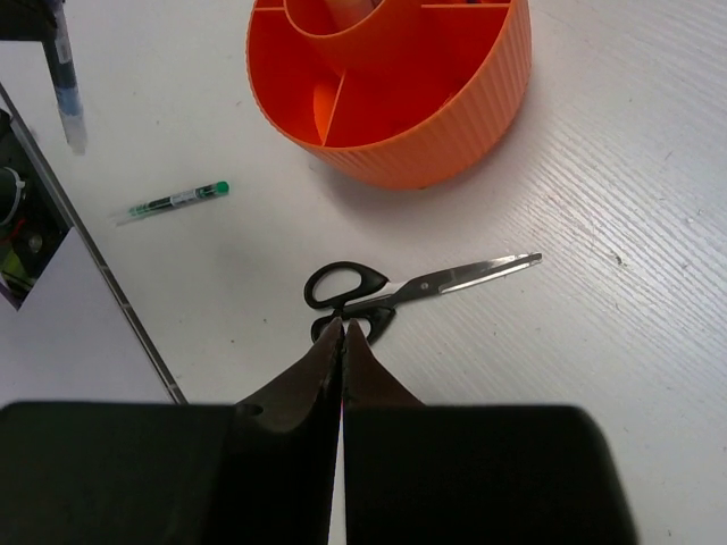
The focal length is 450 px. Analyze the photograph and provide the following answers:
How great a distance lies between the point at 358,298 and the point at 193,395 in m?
0.17

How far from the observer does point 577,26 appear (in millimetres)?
265

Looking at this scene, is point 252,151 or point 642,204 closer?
point 642,204

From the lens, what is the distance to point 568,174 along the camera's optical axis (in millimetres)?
258

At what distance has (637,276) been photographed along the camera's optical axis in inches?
9.31

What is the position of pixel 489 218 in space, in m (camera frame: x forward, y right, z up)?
(0.275, 0.077, 0.038)

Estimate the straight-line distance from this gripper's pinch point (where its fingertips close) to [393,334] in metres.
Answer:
0.15

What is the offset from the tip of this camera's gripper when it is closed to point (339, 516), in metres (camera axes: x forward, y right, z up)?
(-0.082, 0.003, -0.019)

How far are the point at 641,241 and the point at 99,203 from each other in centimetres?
47.0

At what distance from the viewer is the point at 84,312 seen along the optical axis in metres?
0.43

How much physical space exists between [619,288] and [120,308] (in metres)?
0.40

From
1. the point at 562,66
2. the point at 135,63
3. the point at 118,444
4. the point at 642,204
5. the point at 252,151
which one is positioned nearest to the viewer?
the point at 118,444

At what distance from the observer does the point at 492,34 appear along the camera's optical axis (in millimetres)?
206

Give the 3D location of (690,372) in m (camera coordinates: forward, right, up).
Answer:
(0.221, 0.164, -0.047)

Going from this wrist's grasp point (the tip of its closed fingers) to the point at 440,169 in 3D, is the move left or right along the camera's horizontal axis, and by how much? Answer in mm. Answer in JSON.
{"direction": "right", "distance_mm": 48}

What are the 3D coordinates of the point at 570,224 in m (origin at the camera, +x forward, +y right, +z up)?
(0.254, 0.119, 0.032)

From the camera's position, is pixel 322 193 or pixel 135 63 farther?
pixel 135 63

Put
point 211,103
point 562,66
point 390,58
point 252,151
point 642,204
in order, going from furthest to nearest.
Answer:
point 211,103, point 252,151, point 562,66, point 642,204, point 390,58

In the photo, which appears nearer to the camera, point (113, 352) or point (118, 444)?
point (118, 444)

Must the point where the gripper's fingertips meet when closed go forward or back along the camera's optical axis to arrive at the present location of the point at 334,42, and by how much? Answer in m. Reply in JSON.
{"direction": "forward", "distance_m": 0.048}

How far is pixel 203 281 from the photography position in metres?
0.37

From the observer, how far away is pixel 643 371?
0.755 feet

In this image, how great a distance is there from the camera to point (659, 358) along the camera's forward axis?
22.8cm

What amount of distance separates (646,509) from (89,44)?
25.32 inches

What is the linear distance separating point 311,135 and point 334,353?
20.9 centimetres

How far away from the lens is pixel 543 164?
0.868 ft

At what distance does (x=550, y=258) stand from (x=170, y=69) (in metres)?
0.39
